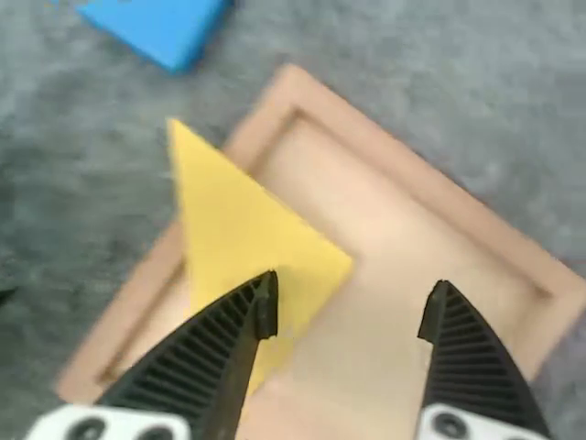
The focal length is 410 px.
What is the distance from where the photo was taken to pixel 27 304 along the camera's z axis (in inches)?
5.25

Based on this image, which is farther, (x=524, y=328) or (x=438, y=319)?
(x=524, y=328)

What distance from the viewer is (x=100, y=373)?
131 millimetres

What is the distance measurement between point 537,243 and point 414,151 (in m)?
0.052

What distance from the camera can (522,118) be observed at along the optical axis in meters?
0.135

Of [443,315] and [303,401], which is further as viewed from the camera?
[303,401]

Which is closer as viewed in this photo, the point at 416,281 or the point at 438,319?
the point at 438,319

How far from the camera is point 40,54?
127 mm

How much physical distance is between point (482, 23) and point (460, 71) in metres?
0.016

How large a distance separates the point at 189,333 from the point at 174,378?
0.045 ft

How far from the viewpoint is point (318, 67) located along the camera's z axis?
0.429ft

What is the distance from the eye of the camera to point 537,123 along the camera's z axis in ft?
0.446

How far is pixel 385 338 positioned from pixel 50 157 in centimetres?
12.1

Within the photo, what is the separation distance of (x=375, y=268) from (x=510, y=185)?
52 mm

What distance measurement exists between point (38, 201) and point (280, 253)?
0.078m

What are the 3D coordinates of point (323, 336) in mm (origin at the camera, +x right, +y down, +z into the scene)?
(12, 40, 137)

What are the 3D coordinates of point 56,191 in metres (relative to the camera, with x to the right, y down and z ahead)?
(-0.073, -0.007, 0.131)

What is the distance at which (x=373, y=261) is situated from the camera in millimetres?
136

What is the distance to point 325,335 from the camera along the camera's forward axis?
137 mm

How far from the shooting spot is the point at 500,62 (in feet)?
0.438

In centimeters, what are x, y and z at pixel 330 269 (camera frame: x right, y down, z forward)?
(1.3, 1.7, 12.7)
